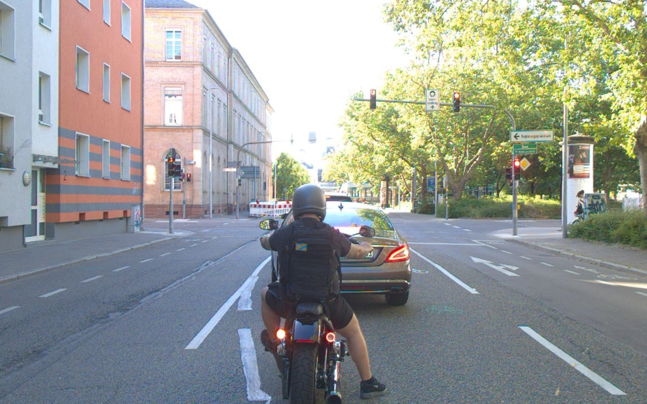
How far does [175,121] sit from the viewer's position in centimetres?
4869

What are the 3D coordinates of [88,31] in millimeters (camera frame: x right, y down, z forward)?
(-8083, -5598, 24459)

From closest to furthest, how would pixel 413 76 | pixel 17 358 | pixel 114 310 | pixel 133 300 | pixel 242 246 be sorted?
1. pixel 17 358
2. pixel 114 310
3. pixel 133 300
4. pixel 242 246
5. pixel 413 76

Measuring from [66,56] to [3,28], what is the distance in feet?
11.8

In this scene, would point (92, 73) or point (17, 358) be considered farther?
point (92, 73)

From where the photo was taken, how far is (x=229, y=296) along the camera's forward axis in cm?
1110

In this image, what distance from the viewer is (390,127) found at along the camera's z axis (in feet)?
226

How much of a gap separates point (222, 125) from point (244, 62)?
10337mm

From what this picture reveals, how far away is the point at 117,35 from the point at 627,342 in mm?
24366

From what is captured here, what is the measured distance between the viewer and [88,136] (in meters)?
24.6

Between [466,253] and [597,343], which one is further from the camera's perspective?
[466,253]

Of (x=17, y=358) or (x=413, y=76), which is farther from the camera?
(x=413, y=76)

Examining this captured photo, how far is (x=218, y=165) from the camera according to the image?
55.5 m

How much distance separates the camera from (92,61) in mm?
25004

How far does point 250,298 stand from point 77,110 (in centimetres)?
1512

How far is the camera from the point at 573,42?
83.4ft

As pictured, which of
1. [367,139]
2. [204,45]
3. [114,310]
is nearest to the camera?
[114,310]

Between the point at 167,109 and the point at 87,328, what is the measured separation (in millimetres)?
41672

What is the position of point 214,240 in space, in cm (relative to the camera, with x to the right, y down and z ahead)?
(-401, 135, 2612)

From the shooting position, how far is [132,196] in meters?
30.0

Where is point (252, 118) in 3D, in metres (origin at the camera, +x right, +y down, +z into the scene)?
(-7.62, -8.62, 76.17)

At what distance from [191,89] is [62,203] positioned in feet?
89.3

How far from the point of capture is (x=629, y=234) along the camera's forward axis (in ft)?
68.8
